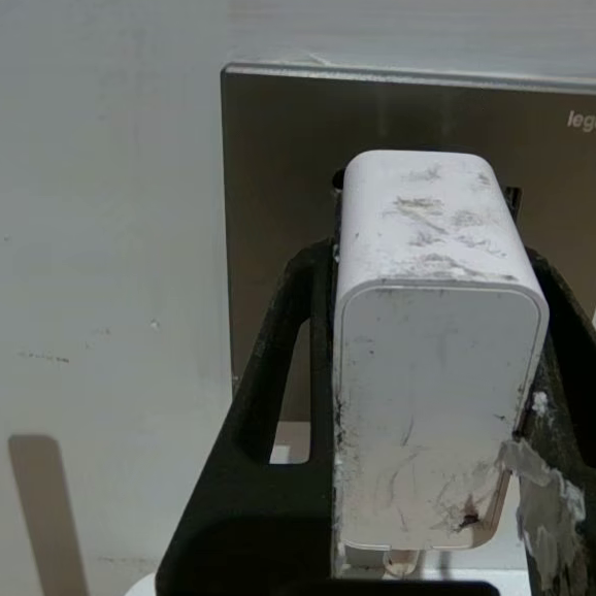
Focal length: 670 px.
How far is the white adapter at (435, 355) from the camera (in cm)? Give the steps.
True size ≈ 3.0 cm
Endpoints: (333, 352), (539, 359)
Apparent size = √((539 − 333)² + (359 − 352)²) = 206 px
Distance from the camera = focal length × true size ÷ apparent size = 670 × 3.0 ÷ 206 = 9.8 cm
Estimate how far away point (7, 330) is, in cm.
16.6
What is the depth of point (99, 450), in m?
0.186
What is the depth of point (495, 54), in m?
0.134
